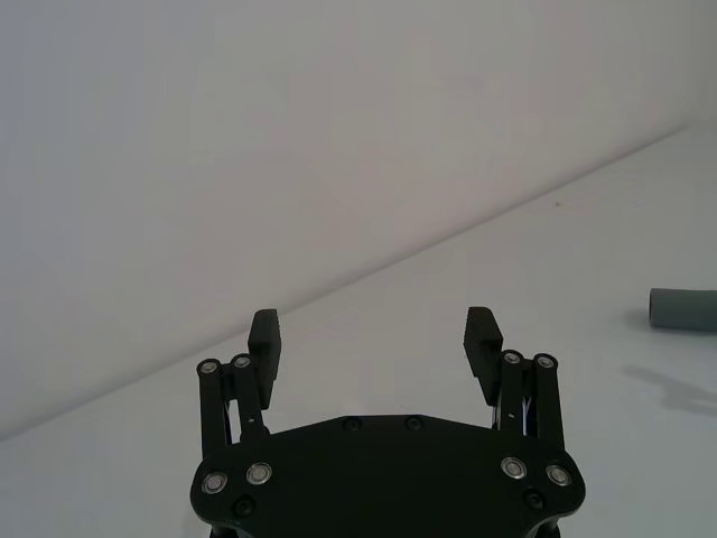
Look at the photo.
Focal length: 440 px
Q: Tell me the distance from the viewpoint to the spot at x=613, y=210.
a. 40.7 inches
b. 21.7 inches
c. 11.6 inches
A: b
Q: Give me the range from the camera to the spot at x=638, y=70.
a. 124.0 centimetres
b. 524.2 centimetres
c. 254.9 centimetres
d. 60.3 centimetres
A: d
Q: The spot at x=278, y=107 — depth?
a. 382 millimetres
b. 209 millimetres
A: a
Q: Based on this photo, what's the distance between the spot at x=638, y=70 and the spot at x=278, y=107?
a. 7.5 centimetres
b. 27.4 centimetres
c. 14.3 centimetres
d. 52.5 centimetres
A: d
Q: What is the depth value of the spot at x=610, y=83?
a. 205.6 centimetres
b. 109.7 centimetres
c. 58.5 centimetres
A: c
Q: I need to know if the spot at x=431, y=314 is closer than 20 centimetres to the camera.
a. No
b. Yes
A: a
